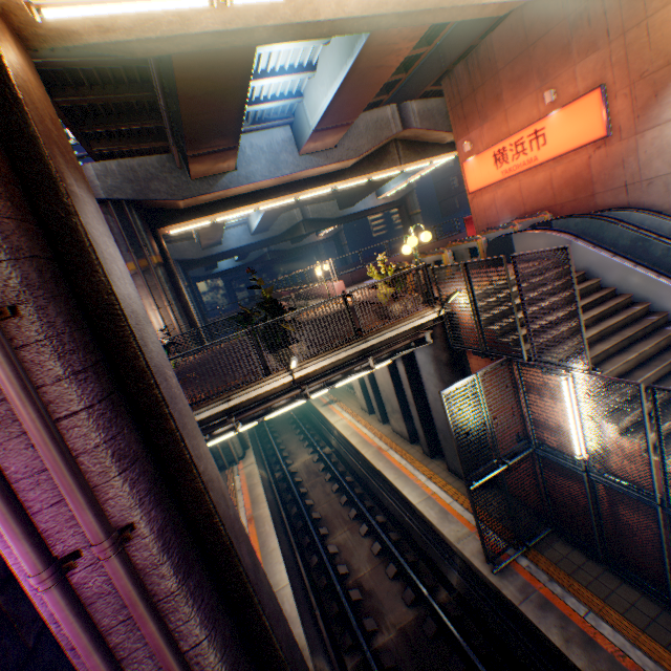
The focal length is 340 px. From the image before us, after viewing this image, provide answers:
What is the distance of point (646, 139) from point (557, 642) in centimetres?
1424

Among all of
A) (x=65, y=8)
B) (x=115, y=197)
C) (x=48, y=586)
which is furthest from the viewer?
(x=115, y=197)

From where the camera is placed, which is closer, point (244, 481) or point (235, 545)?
point (235, 545)

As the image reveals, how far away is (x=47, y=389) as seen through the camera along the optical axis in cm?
334

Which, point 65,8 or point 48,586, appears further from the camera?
point 65,8

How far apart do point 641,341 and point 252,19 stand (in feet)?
33.9

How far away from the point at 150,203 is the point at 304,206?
27.9 m

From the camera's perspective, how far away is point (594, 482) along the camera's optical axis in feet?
23.9

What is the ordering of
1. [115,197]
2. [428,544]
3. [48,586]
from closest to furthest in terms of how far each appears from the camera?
[48,586] → [428,544] → [115,197]

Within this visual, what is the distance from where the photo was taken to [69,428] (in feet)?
11.3

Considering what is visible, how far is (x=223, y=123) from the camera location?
454 inches

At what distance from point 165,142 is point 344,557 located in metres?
17.8

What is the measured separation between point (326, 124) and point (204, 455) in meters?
14.4

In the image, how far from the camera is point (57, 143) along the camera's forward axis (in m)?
4.26

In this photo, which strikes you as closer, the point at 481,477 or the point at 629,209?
the point at 481,477

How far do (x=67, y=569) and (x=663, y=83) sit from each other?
17268 mm

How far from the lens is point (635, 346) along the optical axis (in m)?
7.71

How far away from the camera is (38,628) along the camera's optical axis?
14.9 ft

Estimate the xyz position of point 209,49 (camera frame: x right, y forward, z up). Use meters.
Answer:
(-2.55, 6.78, 5.77)

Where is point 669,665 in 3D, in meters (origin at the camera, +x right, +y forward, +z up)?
(5.77, 5.80, -5.70)

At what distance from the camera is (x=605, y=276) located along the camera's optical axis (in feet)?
30.6

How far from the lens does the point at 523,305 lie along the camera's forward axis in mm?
6953

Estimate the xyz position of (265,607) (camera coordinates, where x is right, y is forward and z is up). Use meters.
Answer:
(-1.11, 5.33, -4.32)
